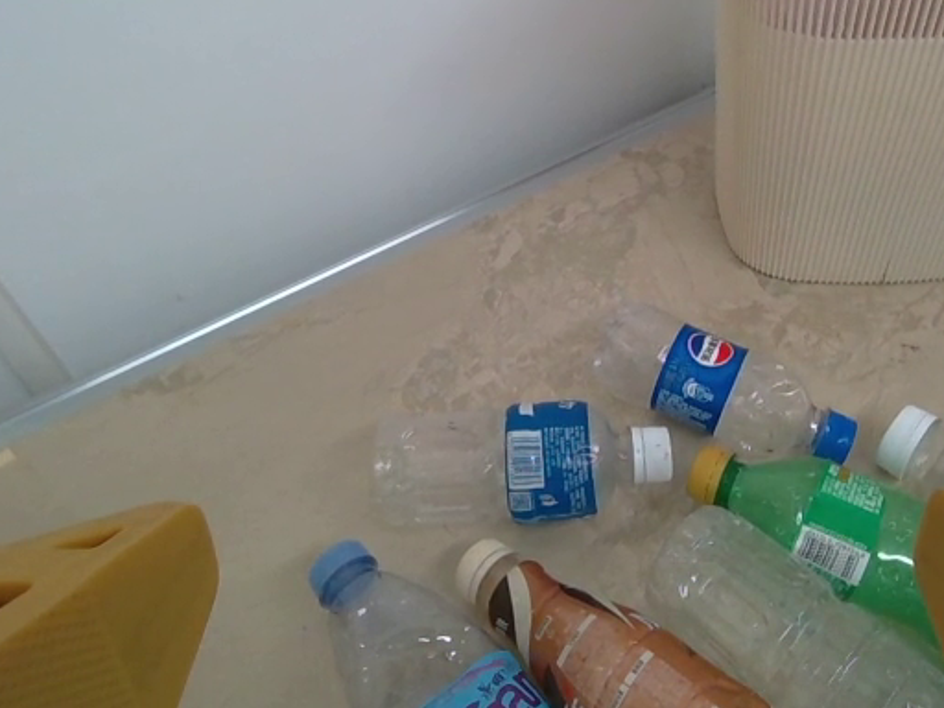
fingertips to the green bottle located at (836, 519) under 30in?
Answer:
yes
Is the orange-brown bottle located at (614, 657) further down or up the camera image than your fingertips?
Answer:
In the camera image, the orange-brown bottle located at (614, 657) appears further down.
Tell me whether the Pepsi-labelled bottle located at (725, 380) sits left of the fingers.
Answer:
no
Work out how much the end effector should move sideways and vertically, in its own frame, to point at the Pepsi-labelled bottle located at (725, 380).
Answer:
It's 9.7cm to the right and 16.8cm down.
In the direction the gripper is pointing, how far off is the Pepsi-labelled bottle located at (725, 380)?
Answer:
27.2cm or so.
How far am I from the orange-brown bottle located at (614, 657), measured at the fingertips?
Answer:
24.4cm away.
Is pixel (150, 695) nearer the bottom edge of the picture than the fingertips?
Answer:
Yes.
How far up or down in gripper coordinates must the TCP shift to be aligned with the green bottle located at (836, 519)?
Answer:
Move the gripper 18.2cm down.
